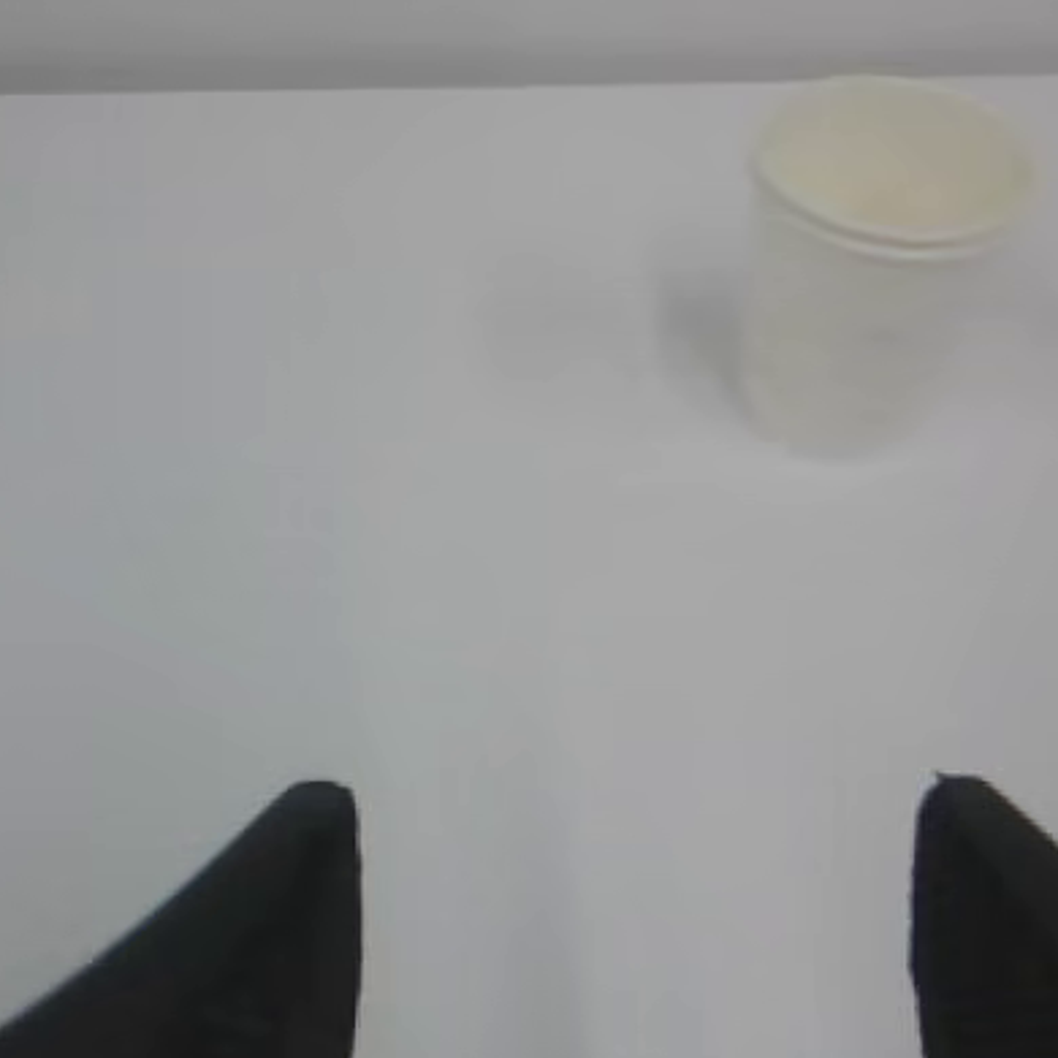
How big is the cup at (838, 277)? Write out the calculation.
Physical span ≈ 10.3 cm
Endpoints: (763, 432), (932, 86)
Span in the image = √((932 − 763)² + (432 − 86)²) = 385 px
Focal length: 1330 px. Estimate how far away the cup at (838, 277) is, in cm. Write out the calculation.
Depth = focal length × physical span / span in the image = 1330 × 10.3 / 385 = 35.6 cm
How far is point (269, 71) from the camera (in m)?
0.528
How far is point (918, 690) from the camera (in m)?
0.330
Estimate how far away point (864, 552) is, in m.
0.362
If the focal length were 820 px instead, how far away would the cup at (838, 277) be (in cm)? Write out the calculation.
Depth = focal length × physical span / span in the image = 820 × 10.3 / 385 = 21.9 cm
